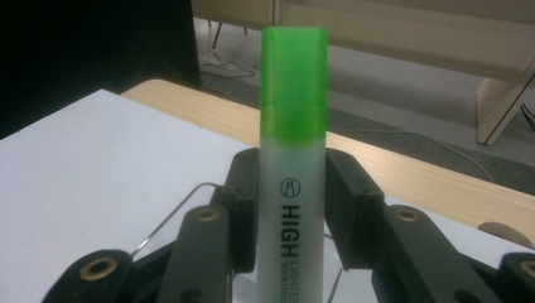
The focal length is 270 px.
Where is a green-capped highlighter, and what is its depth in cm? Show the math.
Location: (294, 46)
Edges: (261, 164), (324, 165)
Size in pixels = √((324 - 261)² + (165 - 164)²) = 63 px
True size ≈ 1.9 cm
Depth = focal length × true size / size in pixels = 270 × 1.9 / 63 = 8.1 cm
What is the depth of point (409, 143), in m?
1.389
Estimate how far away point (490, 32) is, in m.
1.125
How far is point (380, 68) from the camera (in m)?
2.008
